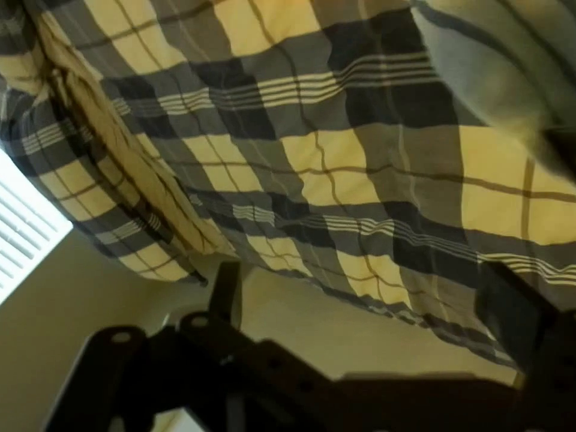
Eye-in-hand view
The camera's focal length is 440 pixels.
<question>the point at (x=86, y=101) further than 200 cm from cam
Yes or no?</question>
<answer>no</answer>
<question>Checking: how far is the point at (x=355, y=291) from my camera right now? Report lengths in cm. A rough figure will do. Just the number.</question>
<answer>93</answer>
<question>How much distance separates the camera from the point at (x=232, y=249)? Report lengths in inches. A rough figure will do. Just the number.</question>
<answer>48</answer>
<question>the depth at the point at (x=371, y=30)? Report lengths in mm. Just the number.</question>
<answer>476</answer>
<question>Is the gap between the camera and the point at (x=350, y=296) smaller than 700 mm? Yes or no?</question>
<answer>no</answer>
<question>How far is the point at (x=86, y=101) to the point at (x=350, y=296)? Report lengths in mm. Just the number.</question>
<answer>762</answer>
